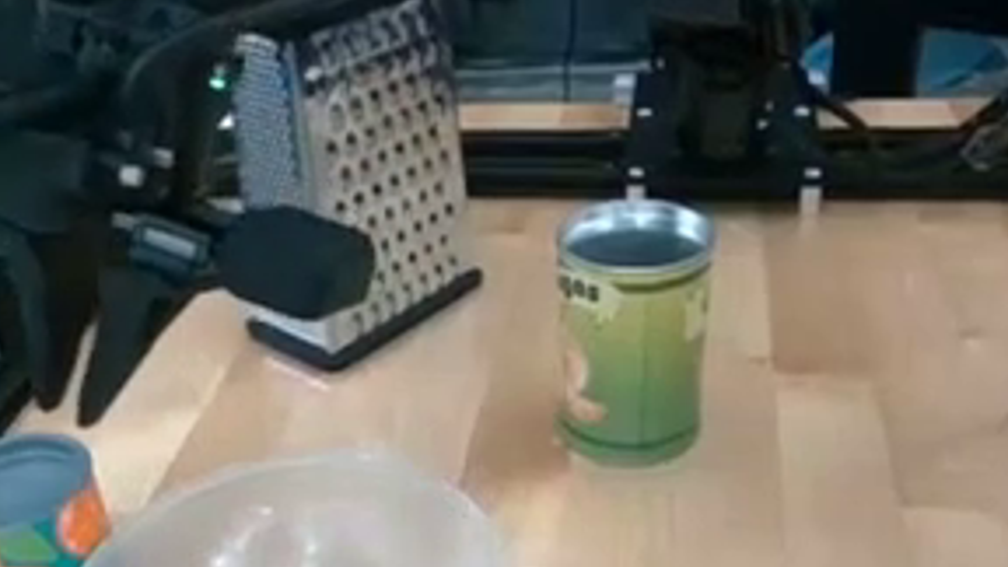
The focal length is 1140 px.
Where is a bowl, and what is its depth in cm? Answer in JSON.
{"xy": [341, 519], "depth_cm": 45.9}
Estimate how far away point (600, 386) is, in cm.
49.4
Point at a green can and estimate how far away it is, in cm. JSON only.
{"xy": [631, 243], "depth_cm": 49.5}
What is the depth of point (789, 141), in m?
0.71
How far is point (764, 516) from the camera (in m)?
0.48
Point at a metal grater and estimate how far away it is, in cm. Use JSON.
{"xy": [351, 138], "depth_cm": 56.2}
